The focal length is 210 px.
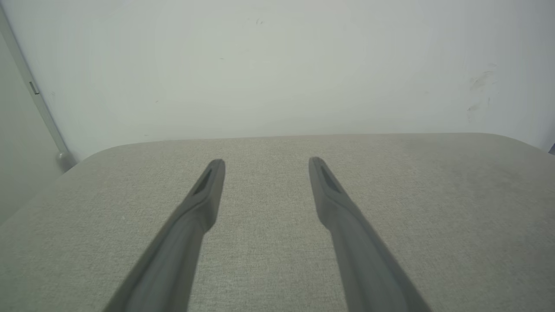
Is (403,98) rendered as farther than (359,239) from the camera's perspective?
Yes

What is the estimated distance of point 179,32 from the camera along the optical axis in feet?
1.840

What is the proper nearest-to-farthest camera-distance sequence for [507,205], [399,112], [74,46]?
[507,205]
[74,46]
[399,112]

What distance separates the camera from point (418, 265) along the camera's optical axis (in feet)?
0.738

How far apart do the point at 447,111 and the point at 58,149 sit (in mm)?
1329

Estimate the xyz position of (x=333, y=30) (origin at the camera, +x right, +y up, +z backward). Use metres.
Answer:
(0.157, 0.328, -0.583)

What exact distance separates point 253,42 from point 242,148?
0.322 m

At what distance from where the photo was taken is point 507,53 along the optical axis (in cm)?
64.0

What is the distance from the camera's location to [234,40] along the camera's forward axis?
0.580m

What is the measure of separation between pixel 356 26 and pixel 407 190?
479 mm

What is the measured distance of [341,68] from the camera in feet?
2.084

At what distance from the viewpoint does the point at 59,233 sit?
25.7 cm

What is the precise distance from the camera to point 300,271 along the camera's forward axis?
221mm

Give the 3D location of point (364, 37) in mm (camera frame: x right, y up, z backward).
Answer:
(252, 315, -599)

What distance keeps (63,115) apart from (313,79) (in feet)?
2.623

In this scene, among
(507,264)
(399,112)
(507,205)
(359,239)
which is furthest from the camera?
(399,112)

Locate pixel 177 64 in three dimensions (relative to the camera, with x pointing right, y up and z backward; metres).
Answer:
(-0.282, 0.240, -0.600)

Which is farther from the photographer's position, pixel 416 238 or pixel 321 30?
pixel 321 30

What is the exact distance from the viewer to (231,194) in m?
0.317

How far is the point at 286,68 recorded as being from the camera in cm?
62.4

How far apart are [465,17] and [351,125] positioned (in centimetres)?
44.4

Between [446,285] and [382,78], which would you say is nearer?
[446,285]

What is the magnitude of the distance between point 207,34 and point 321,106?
0.390 m
